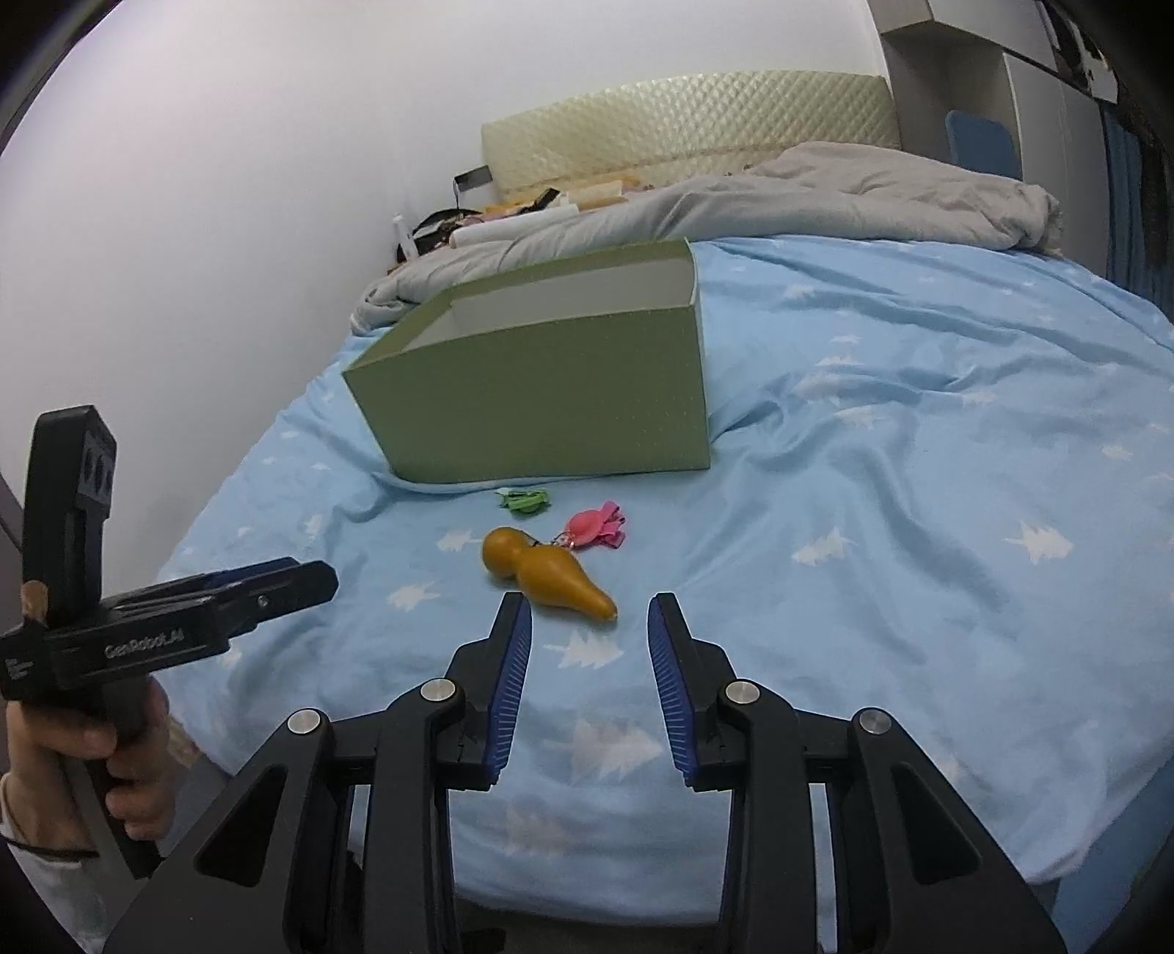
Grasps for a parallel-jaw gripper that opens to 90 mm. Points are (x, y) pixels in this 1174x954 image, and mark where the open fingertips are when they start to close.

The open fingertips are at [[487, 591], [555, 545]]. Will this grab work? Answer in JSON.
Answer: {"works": true}

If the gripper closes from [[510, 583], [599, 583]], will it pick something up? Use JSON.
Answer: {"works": false, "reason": "finger_hits_object"}

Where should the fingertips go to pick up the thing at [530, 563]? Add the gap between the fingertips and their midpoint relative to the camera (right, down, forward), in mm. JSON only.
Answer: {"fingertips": [[515, 613], [588, 555]], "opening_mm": 48, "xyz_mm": [-15, 48, 224]}

